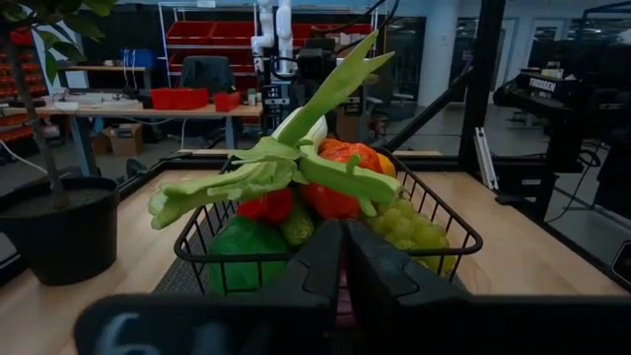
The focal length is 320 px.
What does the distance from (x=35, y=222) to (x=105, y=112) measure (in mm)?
2162

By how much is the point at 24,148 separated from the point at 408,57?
513.9 cm

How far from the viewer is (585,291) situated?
37.3 cm

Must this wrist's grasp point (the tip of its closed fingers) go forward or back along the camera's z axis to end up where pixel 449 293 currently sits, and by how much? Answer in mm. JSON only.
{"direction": "back", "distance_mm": 50}

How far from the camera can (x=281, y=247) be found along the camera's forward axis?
0.252 m

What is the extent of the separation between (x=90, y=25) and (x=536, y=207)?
93.3cm

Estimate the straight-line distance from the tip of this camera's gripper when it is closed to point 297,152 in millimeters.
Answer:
136

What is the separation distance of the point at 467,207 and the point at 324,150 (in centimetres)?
38.4

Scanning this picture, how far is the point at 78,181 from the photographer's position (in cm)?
42.0

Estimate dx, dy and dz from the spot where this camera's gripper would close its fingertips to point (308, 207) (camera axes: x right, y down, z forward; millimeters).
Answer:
(-19, 5, 180)

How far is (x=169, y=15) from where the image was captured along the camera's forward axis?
4358 millimetres

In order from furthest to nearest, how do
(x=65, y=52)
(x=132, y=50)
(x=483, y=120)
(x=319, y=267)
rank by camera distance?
1. (x=132, y=50)
2. (x=483, y=120)
3. (x=65, y=52)
4. (x=319, y=267)

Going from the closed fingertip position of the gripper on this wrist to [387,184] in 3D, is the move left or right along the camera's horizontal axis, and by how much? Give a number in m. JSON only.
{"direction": "right", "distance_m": 0.032}

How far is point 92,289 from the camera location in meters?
0.361

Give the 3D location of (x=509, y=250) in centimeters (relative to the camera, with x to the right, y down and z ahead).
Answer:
(27.3, 10.0, 45.0)

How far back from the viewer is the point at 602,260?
42.0 centimetres

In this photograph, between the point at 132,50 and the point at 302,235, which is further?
the point at 132,50

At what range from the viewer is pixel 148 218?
52.0 cm

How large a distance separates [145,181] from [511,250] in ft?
2.242

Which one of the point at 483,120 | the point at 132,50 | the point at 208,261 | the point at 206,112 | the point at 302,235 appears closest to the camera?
the point at 208,261

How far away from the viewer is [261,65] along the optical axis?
2.423m

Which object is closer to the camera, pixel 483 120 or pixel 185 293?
pixel 185 293

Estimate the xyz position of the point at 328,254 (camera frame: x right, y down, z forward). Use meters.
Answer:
(0.003, 0.018, 0.077)

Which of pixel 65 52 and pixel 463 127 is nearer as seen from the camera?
pixel 65 52

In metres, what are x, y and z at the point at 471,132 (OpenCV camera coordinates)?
(0.355, -0.110, 0.731)

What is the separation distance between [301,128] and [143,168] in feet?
1.929

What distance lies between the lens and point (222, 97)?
2068 millimetres
